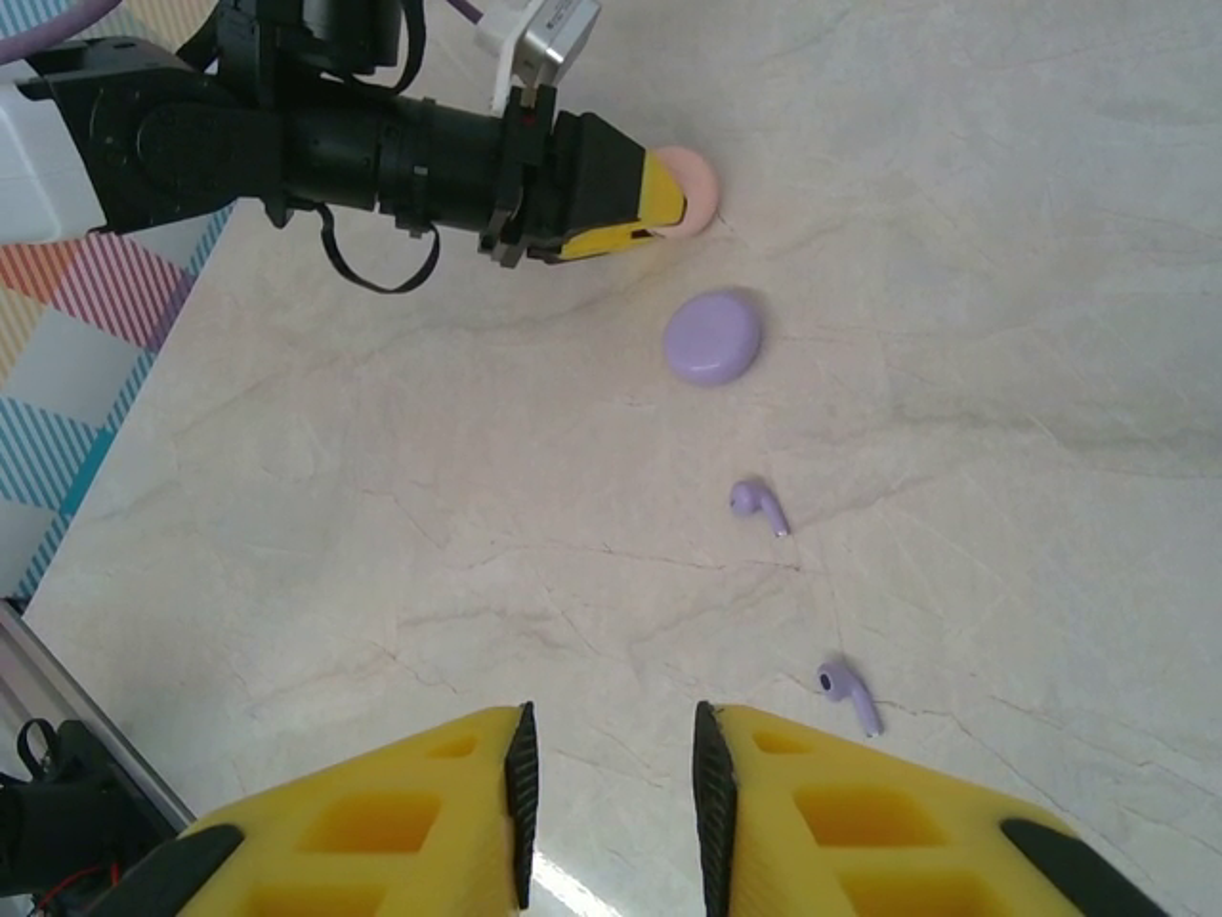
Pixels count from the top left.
I want to know how far the lilac round case near 711,342 is from the lilac earbud near 837,679.
A straight line from the lilac round case near 711,342 to the lilac earbud near 837,679 would be 16.7 cm long.
please estimate depth for the lilac round case near 711,342
The estimated depth of the lilac round case near 711,342 from the camera is 37.0 cm.
Wider than 9 cm? I mean the lilac round case near 711,342.
No.
Along the viewing direction, how far away is the lilac earbud near 837,679?
The depth of the lilac earbud near 837,679 is 29.9 cm.
